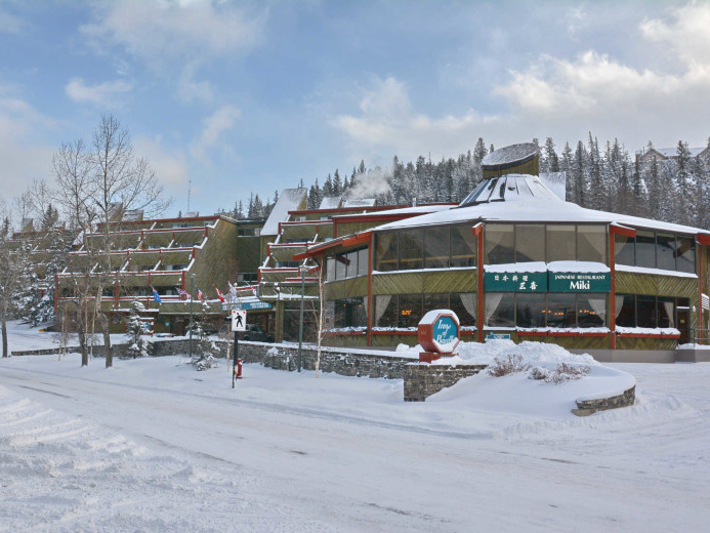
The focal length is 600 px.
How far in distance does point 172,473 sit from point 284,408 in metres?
9.20

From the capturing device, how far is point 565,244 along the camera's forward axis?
31152 millimetres

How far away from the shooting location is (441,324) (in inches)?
714

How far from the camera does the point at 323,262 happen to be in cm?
4142

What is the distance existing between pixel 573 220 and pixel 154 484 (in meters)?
27.6

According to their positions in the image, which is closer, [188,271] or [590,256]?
[590,256]

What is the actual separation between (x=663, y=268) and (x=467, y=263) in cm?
1059

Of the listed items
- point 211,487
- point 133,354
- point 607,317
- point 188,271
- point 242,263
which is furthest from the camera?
point 242,263

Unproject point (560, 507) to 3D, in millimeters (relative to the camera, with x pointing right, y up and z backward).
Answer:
(2505, -2936, -7309)

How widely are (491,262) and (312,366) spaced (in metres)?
11.4

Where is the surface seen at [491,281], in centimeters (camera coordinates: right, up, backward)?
(699, -76, -3077)

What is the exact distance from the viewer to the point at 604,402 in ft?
48.1

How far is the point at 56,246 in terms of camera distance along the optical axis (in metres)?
51.9

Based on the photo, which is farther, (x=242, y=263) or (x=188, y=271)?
(x=242, y=263)

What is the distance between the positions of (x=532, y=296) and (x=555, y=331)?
209cm

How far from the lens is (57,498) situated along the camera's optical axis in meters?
6.58

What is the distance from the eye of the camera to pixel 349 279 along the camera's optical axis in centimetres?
3722

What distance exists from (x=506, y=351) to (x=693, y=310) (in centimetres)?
1936

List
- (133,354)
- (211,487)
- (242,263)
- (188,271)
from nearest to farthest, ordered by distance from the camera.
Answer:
(211,487) → (133,354) → (188,271) → (242,263)

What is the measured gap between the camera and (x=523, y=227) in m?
31.3

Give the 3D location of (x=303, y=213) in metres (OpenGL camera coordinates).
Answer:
(-5.39, 5.54, -62.86)

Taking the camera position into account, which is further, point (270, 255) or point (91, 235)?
point (270, 255)

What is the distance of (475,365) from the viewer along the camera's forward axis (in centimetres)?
1794
